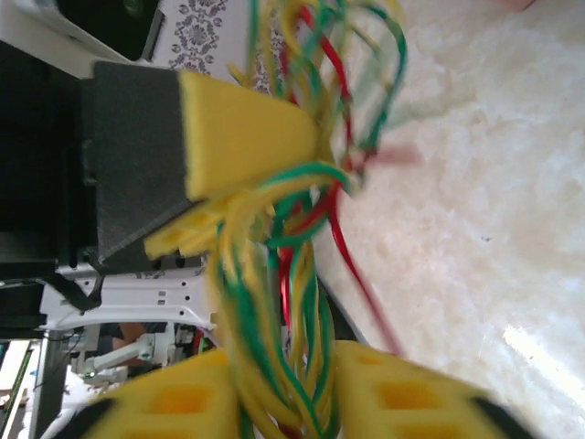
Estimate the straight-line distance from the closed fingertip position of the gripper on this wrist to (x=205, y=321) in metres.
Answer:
0.353

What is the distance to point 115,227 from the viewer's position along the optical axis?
98 mm

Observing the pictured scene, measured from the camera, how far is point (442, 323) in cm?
32.6

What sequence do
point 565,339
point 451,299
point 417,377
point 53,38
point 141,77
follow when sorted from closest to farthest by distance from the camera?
1. point 417,377
2. point 141,77
3. point 53,38
4. point 565,339
5. point 451,299

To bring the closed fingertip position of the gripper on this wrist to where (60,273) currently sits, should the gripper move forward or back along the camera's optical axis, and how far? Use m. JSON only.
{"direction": "forward", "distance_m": 0.019}

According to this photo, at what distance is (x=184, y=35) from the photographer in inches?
23.18

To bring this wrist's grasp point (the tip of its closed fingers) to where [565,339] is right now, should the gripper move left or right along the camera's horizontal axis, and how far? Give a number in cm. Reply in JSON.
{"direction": "right", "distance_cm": 18.1}

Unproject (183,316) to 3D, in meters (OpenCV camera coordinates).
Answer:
(-0.128, 0.109, 0.420)

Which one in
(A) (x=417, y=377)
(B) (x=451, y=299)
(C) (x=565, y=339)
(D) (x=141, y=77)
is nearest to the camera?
(A) (x=417, y=377)

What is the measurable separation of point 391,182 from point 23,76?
366 millimetres

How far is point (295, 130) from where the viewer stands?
10.1 cm

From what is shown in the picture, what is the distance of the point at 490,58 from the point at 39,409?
3.525 ft

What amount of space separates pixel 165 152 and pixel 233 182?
0.064 feet

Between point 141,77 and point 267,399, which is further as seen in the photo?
point 141,77

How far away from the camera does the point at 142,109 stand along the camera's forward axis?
0.097m

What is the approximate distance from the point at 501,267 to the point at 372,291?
0.525ft

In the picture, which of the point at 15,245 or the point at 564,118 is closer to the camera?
the point at 15,245

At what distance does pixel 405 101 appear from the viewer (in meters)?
0.411

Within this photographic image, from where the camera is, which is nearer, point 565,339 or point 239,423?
point 239,423

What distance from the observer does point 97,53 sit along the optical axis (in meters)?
0.140

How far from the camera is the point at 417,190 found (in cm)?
37.6

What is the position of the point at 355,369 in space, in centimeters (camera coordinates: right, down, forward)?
(1.3, 3.0, 7.4)

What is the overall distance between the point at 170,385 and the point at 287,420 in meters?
0.024

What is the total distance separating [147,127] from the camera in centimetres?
9.6

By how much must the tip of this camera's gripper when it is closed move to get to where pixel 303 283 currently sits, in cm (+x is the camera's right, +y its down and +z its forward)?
(0.2, -1.9, 0.5)

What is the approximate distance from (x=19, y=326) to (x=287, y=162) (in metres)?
0.416

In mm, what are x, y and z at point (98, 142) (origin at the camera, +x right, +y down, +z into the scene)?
(-55, -23, 101)
